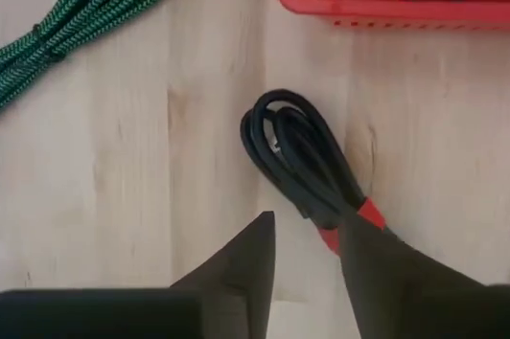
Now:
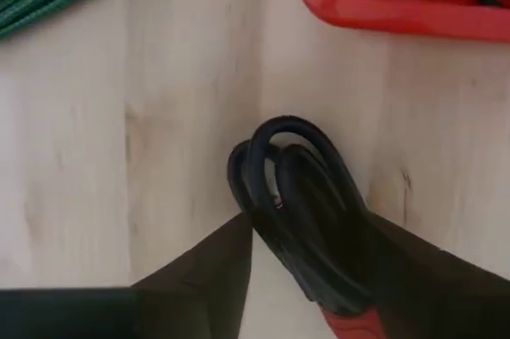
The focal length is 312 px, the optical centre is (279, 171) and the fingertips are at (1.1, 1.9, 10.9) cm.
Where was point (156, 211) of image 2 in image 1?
[189, 164]
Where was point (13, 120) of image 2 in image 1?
[90, 102]
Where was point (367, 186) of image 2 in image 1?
[344, 138]
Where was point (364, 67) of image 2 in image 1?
[336, 54]
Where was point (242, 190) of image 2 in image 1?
[250, 143]
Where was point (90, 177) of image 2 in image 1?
[142, 140]
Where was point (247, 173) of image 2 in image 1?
[253, 130]
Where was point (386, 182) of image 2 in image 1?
[358, 134]
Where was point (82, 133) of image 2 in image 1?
[138, 107]
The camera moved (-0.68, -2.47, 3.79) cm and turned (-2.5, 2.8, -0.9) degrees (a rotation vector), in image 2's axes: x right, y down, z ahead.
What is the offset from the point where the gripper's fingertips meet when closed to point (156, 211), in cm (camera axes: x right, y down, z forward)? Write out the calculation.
Same point in image 1: (189, 164)
Lens distortion: small
Corrected for the turn = (189, 164) rotated by (2.5, -2.8, 0.9) degrees = (172, 149)
Disparity in y = 149 - 211 = -62 px
Pixels from centre = 149 - 171 = -22 px
Depth = (focal length * move down - pixels from centre * move ahead) / disparity = (312 * (-2.47) - (-22) * 3.79) / (-62) = (-770.64 - (-83.38)) / (-62) = -687.26 / (-62) = 11.1 cm
Right of the camera = (x - centre x) * depth / focal length = (156 - 279) * 11.1 / 312 = -4.4 cm
Down from the camera = (y - centre y) * depth / focal length = (211 - 171) * 11.1 / 312 = 1.4 cm
From the fingertips = (right, down, depth) - fingertips = (-4.4, 1.4, 11.1) - (1.1, 1.9, 10.9) = (-5.5, -0.5, 0.2) cm
Between the fingers? no
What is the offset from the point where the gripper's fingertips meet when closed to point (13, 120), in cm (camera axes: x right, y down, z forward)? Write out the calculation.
Same point in image 1: (90, 102)
Lens distortion: small
Corrected for the turn = (90, 102) rotated by (2.5, -2.8, 0.9) degrees = (68, 82)
Disparity in x = 68 - 13 = 55 px
Pixels from centre = 68 - 279 = -211 px
Depth = (focal length * move right - pixels from centre * move ahead) / disparity = (312 * (-0.68) - (-211) * 3.79) / 55 = (-212.16 - (-799.69)) / 55 = 587.53 / 55 = 10.7 cm
Right of the camera = (x - centre x) * depth / focal length = (13 - 279) * 10.7 / 312 = -9.1 cm
Down from the camera = (y - centre y) * depth / focal length = (120 - 171) * 10.7 / 312 = -1.7 cm
From the fingertips = (right, down, depth) - fingertips = (-9.1, -1.7, 10.7) - (1.1, 1.9, 10.9) = (-10.2, -3.6, -0.2) cm
Between the fingers? no
